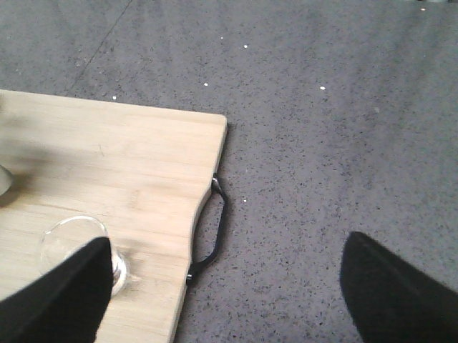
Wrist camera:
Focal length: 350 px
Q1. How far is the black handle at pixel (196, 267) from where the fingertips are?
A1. Approx. 194 mm.

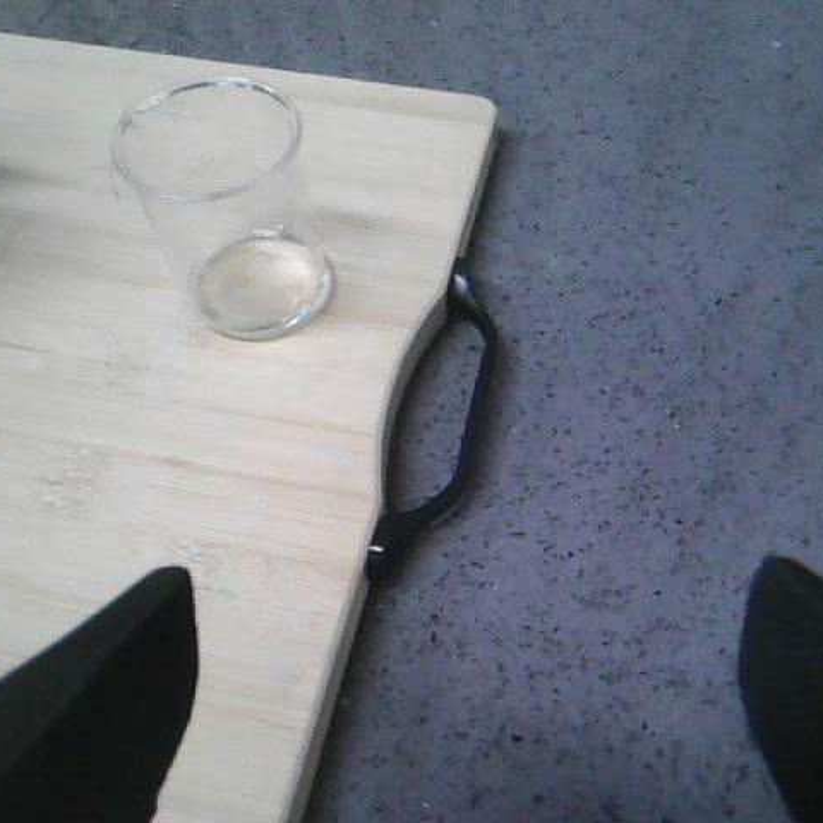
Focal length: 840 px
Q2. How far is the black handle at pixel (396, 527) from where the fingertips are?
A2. Approx. 112 mm.

